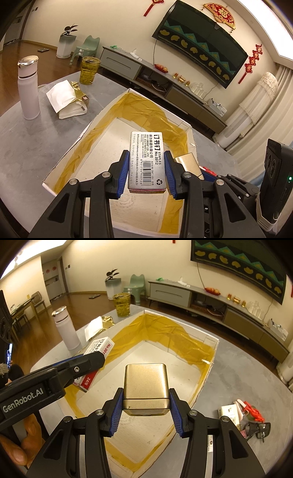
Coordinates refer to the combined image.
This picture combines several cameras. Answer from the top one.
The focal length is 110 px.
> Give me the depth of the point at (120, 60). A rough figure will do. Write numbers in words.
one thousand three hundred eleven millimetres
> what is distance between the point at (52, 113) and the point at (173, 170)
A rough figure will do. Write numbers in words.
three hundred fifty-two millimetres
> Looking at this photo, is the point at (163, 53) or the point at (173, 170) farther from where the picture was taken?
the point at (163, 53)
> distance the point at (160, 216) and the point at (150, 60)
A rough figure will do. Write numbers in words.
one thousand eight hundred eight millimetres
> the point at (154, 122) or the point at (160, 216) nearer to camera
the point at (160, 216)
> Answer this for the image: the point at (150, 60) closer to the camera than the point at (52, 113)? Return a boolean.
false
